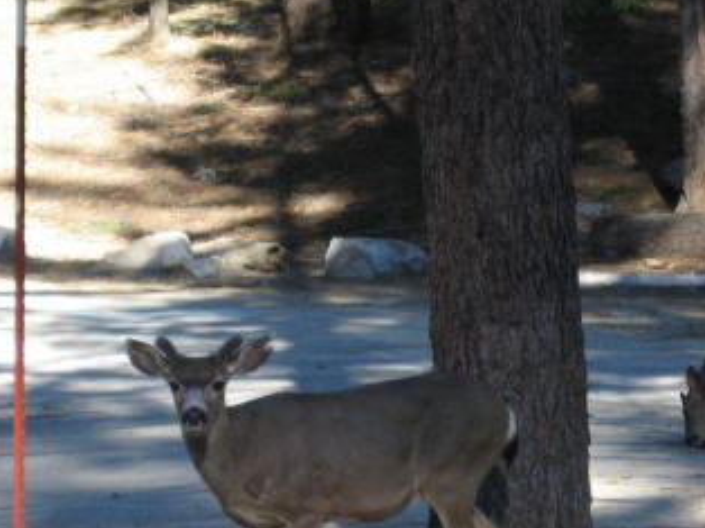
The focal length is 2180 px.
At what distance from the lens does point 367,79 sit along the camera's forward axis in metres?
39.7

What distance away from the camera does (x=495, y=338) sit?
968 cm

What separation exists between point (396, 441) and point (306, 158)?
2732 cm

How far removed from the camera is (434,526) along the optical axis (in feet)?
32.9

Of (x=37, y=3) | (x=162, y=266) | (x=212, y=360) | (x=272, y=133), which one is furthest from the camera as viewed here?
(x=37, y=3)

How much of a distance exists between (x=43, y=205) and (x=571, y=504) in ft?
82.1

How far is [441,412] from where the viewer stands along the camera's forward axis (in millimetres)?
9259

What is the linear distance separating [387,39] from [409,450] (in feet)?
109

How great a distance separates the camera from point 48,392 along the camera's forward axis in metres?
19.8

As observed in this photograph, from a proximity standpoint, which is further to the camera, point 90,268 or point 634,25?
point 634,25

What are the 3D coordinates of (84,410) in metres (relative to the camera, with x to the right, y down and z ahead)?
(-2.33, 1.26, 18.83)

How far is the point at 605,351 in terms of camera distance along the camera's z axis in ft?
74.8

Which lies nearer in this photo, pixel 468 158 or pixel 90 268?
pixel 468 158

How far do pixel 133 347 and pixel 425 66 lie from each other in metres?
1.90

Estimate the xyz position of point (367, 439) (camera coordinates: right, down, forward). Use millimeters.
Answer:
(62, 740, 9205)

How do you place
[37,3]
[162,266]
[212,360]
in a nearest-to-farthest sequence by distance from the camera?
1. [212,360]
2. [162,266]
3. [37,3]

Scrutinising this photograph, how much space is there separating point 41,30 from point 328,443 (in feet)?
120

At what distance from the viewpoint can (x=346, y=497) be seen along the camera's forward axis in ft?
30.2

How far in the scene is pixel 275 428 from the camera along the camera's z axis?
9252 mm

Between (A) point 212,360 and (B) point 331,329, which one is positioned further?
(B) point 331,329

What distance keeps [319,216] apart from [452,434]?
2418 centimetres

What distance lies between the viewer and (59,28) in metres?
45.0

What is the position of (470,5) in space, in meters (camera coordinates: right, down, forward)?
(0.52, -1.15, 9.80)
